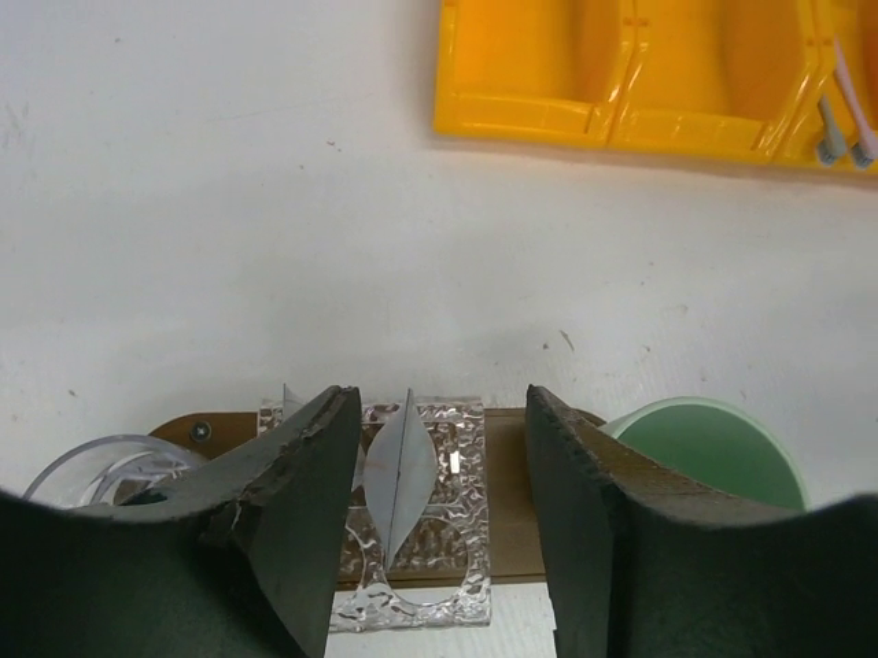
distance from fingertips to the mint-green cup @ x=700, y=437 - 14.1 cm.
